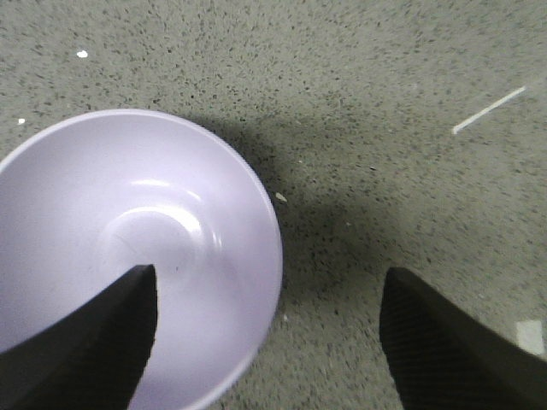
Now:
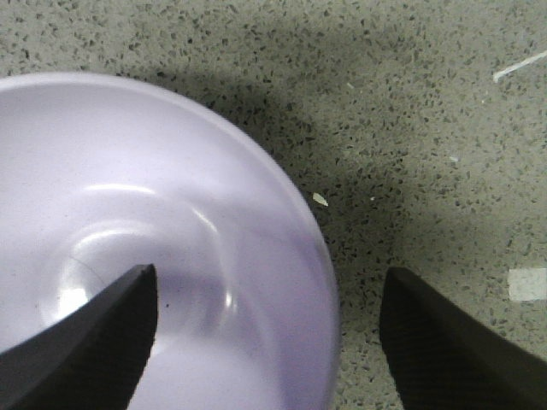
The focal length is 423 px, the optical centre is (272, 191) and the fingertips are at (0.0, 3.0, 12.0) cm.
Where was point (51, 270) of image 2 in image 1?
[101, 243]
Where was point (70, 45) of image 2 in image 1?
[116, 101]
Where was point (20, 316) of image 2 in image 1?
[79, 274]
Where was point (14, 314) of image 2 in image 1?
[75, 272]
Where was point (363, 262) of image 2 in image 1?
[313, 240]
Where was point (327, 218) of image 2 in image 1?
[286, 209]
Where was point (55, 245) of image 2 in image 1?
[105, 225]
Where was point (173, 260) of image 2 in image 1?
[180, 237]
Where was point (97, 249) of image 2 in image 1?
[132, 229]
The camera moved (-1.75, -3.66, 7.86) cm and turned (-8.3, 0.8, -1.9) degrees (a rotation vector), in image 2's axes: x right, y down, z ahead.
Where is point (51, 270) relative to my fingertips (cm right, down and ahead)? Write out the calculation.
In image 1: (101, 243)
Lens distortion: small
With the camera's turn undone = (101, 243) rotated by (8.3, -0.8, 1.9) degrees = (95, 176)
Disparity in y = 176 - 270 = -94 px
Pixels from centre = 176 - 191 = -15 px
Depth = (focal length · move down - pixels from centre · move ahead) / disparity = (423 · (-3.66) - (-15) · 7.86) / (-94) = (-1548.18 - (-117.9)) / (-94) = -1430.28 / (-94) = 15.2 cm
Right of the camera = (x - centre x) · depth / focal length = (51 - 272) · 15.2 / 423 = -7.9 cm
Down from the camera = (y - centre y) · depth / focal length = (270 - 191) · 15.2 / 423 = 2.8 cm
From the fingertips = (right, down, depth) - fingertips = (-7.9, 2.8, 15.2) - (0.0, 3.0, 12.0) = (-7.9, -0.2, 3.2) cm
Between the fingers? no
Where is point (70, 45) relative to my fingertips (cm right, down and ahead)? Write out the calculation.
In image 1: (116, 101)
Lens distortion: small
With the camera's turn undone = (116, 101) rotated by (8.3, -0.8, 1.9) degrees = (106, 28)
Disparity in x = 106 - 70 = 36 px
Pixels from centre = 106 - 272 = -166 px
Depth = (focal length · move right - pixels from centre · move ahead) / disparity = (423 · (-1.75) - (-166) · 7.86) / 36 = (-740.25 - (-1304.76)) / 36 = 564.51 / 36 = 15.7 cm
Right of the camera = (x - centre x) · depth / focal length = (70 - 272) · 15.7 / 423 = -7.5 cm
Down from the camera = (y - centre y) · depth / focal length = (45 - 191) · 15.7 / 423 = -5.4 cm
From the fingertips = (right, down, depth) - fingertips = (-7.5, -5.4, 15.7) - (0.0, 3.0, 12.0) = (-7.5, -8.4, 3.7) cm
Between the fingers? no
